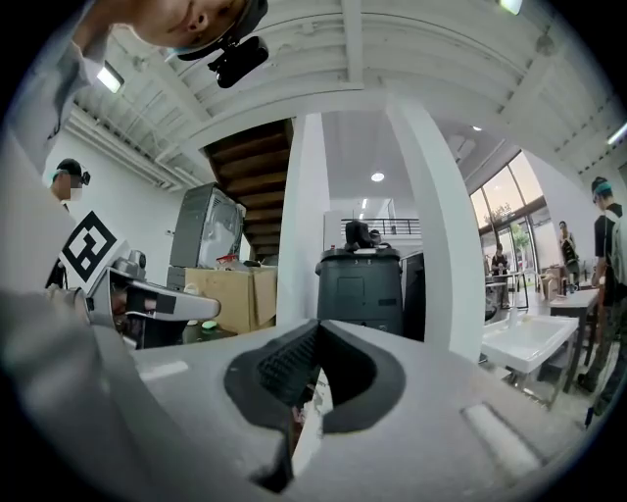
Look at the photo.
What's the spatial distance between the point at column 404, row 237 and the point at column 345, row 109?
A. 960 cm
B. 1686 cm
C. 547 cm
C.
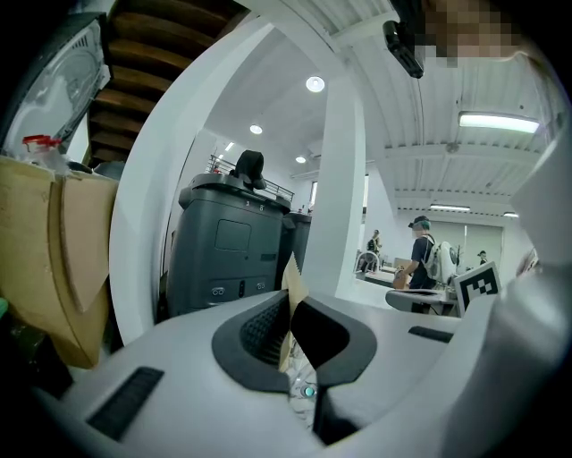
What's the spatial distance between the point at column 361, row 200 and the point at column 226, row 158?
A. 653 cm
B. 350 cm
A.
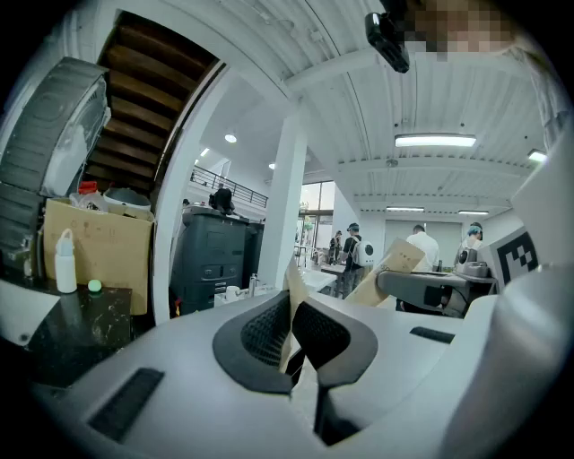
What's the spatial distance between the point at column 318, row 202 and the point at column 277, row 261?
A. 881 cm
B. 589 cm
B.
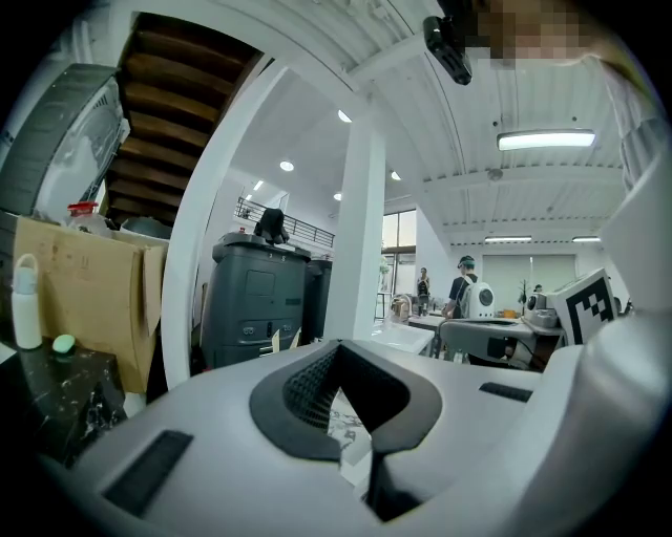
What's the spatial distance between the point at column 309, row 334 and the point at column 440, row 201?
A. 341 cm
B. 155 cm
A.
